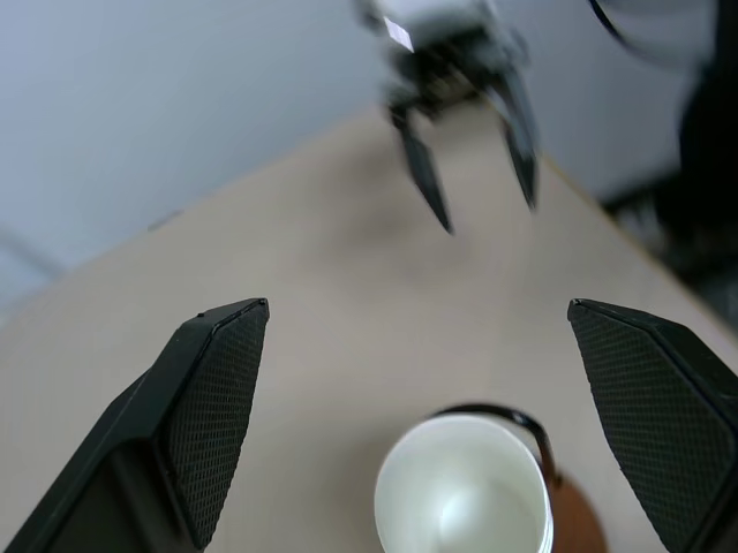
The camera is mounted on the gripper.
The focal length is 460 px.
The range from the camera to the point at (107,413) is six centimetres.
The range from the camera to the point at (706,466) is six centimetres.
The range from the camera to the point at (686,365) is seven centimetres.
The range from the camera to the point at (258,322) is ten centimetres.
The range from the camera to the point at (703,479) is six centimetres.
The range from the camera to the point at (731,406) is six centimetres.
